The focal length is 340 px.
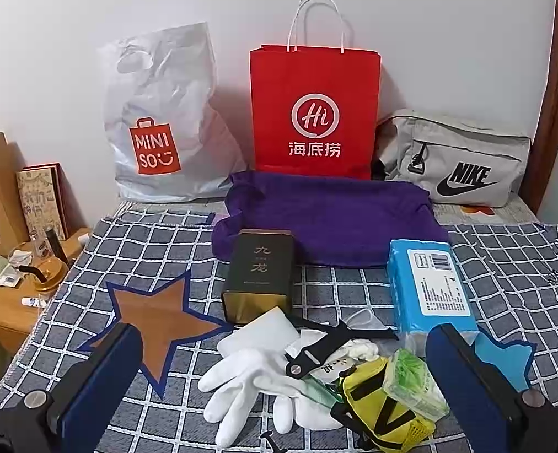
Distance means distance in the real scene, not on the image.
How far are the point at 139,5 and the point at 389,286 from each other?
721mm

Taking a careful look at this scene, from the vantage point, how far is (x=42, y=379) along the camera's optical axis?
0.305 m

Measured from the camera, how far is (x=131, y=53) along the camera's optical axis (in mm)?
446

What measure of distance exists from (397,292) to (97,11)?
801 mm

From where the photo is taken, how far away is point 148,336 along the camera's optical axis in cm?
38.0

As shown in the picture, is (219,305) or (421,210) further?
(421,210)

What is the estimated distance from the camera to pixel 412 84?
0.647 meters

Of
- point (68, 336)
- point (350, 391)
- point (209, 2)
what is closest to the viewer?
point (350, 391)

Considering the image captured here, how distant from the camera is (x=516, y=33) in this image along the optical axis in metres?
0.545

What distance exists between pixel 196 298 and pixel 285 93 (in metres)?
0.372

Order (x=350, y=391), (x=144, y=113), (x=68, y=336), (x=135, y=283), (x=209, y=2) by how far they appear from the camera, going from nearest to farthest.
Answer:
(x=350, y=391), (x=68, y=336), (x=135, y=283), (x=144, y=113), (x=209, y=2)

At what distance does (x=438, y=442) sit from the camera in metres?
0.268

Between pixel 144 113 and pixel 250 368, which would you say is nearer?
pixel 250 368

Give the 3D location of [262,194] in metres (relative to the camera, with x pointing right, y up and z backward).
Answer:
(-0.031, 0.061, -0.637)

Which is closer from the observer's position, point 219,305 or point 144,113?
point 219,305

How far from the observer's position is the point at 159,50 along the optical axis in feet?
1.450

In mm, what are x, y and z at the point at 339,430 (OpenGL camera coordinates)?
(60, -204, -292)

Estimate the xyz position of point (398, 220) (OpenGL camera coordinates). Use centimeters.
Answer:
(21.3, 1.1, -57.8)

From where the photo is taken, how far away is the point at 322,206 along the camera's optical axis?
24.22 inches

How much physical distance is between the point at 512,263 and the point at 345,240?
308 millimetres

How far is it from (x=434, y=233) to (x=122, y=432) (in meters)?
0.510

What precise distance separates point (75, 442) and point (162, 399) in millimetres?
297

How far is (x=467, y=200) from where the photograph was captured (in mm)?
624
